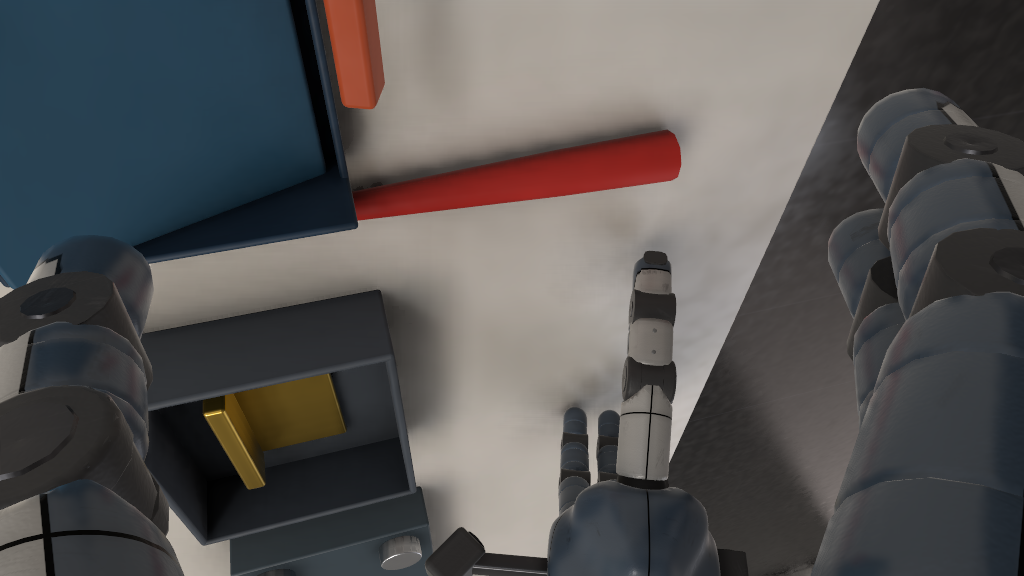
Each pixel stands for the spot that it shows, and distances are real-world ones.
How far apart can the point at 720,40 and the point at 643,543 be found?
8.08 inches

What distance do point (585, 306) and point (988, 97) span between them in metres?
1.615

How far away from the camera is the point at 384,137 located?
260 mm

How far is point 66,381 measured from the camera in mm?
96

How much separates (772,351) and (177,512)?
2096mm

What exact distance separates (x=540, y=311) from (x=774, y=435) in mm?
2650

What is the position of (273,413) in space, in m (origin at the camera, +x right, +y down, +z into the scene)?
(-0.124, 0.065, 0.358)

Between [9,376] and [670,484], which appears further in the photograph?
[670,484]

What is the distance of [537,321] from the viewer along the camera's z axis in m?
0.377

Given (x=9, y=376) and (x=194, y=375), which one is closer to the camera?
(x=9, y=376)

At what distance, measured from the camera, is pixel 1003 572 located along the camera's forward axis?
0.043 meters

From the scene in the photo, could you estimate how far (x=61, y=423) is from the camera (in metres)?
0.086

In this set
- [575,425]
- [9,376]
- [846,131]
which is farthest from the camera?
[846,131]

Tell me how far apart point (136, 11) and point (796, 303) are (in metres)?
2.045

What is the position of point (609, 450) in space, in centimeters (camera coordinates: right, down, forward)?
(6.1, 10.1, 42.7)

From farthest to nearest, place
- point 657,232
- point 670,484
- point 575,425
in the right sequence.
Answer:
point 670,484 > point 575,425 > point 657,232

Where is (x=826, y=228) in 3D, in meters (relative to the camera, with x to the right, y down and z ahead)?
(0.802, -0.152, 1.754)

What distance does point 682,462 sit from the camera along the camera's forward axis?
2684mm

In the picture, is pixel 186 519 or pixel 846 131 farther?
pixel 846 131

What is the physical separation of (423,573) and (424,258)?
322mm

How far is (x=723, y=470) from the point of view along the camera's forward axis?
2882 mm

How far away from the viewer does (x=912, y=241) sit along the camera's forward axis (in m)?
0.086

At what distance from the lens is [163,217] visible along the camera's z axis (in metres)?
0.223
